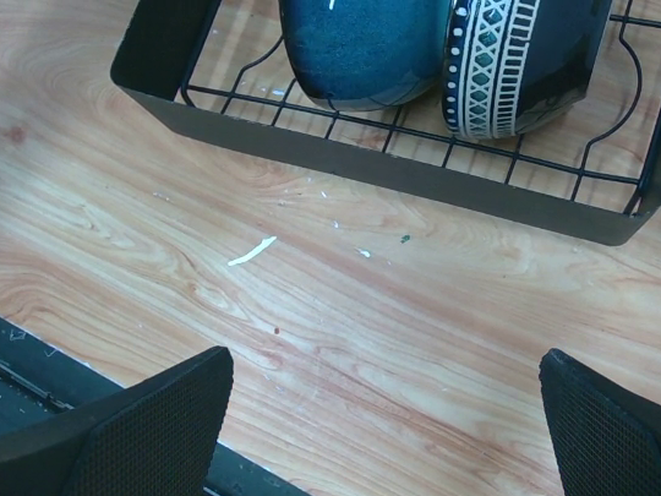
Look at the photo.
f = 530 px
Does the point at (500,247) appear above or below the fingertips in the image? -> Above
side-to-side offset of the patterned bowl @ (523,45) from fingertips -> 5.3 centimetres right
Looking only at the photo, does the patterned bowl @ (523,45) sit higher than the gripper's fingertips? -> Yes
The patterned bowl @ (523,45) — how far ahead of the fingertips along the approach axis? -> Around 13.1 centimetres
